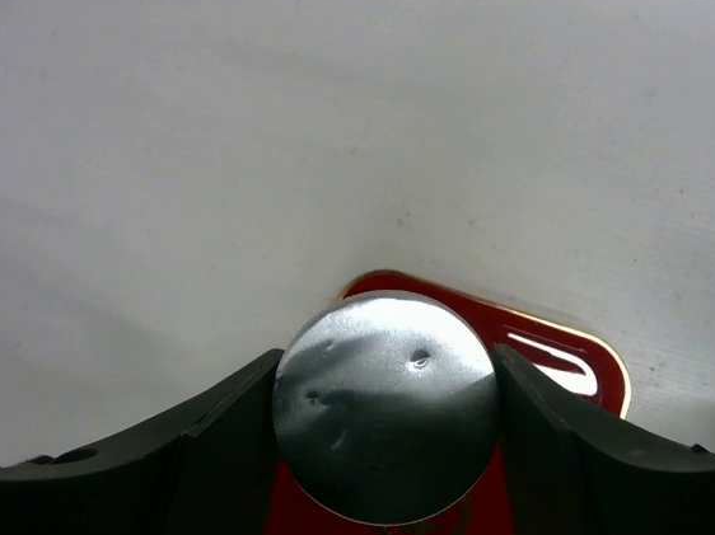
estimated width of the silver cap (centimetres) = 5.5
